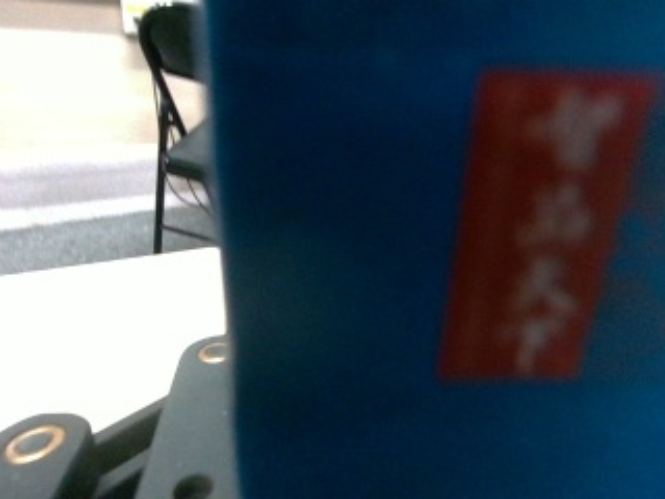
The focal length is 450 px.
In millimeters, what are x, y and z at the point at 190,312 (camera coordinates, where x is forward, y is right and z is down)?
(383, -121, 54)

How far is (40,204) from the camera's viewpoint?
143.2 cm

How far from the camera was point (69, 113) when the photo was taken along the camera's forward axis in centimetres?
131.3

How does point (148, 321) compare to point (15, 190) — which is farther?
point (15, 190)

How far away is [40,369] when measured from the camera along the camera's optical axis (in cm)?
31.8

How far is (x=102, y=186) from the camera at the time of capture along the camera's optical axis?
4.891 ft

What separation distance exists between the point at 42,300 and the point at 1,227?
1.28 meters

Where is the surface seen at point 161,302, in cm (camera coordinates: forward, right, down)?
(38.6, -14.7, 4.5)

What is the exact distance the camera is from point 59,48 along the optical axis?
1.21 meters

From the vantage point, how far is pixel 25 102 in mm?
1245

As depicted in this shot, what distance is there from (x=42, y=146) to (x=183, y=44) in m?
0.69

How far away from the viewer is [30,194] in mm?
1399

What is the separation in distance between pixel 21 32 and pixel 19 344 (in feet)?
3.88

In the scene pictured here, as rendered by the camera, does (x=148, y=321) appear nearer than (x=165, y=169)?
Yes

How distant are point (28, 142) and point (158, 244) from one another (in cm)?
49.6

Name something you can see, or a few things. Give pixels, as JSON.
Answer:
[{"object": "blue book", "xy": [514, 250]}]

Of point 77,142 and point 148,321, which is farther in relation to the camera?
point 77,142

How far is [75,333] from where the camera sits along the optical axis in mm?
346
